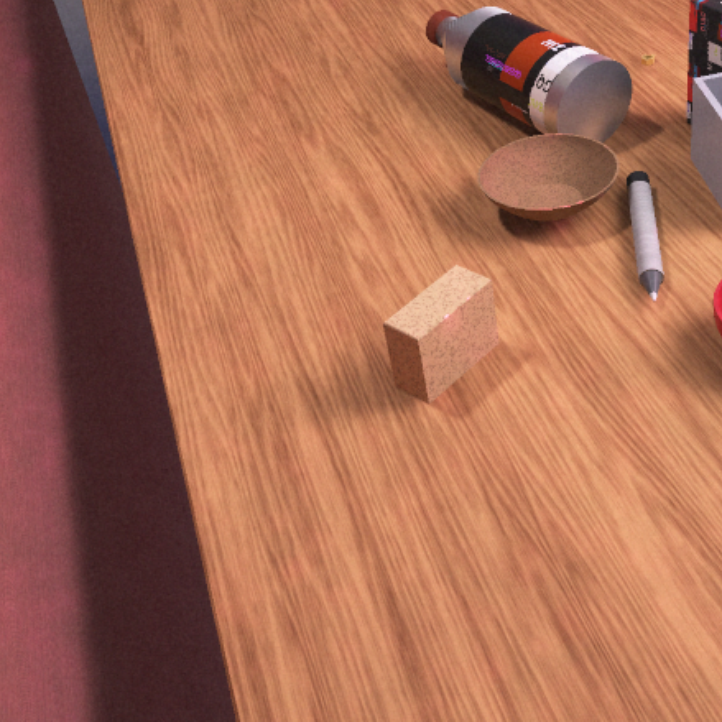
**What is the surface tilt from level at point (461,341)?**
90°

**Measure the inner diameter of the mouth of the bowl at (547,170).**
0.092 m

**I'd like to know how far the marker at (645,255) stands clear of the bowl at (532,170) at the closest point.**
0.014 m

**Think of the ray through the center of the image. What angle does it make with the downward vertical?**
49°

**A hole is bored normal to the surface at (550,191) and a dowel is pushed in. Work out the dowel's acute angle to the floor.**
89°

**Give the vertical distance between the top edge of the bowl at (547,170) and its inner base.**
0.026 m

